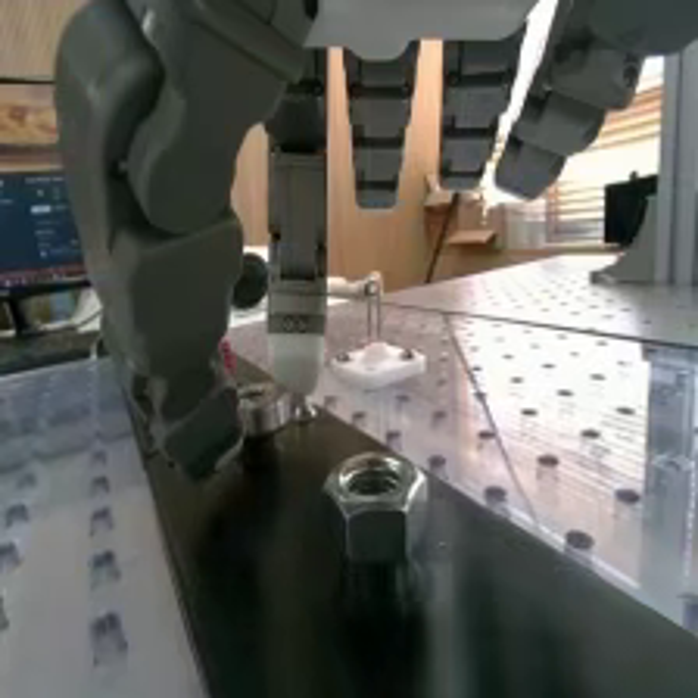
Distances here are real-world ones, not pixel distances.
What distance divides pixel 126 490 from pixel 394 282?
3.23 metres

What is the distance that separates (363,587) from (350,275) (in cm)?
302.8

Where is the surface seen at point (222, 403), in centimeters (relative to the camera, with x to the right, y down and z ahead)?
(-3.0, 1.0, 9.8)

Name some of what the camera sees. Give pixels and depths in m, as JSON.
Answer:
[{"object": "monitor", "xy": [42, 229], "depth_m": 0.852}, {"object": "bearing", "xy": [269, 409], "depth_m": 0.135}]

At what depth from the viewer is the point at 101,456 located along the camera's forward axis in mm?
178

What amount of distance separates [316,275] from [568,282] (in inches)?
15.56

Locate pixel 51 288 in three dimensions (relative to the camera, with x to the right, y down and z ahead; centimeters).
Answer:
(-61.4, -9.1, 86.0)

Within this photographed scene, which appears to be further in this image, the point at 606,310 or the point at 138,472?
the point at 606,310

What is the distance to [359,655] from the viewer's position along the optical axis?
0.07 metres

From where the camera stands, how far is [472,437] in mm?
157

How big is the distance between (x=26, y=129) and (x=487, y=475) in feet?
3.46

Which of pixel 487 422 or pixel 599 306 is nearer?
pixel 487 422

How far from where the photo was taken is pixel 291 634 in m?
0.08

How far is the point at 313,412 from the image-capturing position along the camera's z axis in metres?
0.16

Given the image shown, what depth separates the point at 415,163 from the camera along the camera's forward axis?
340.7 centimetres

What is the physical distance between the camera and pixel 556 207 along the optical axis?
2.77 m

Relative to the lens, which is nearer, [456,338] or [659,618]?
[659,618]

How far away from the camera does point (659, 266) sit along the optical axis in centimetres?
38.4
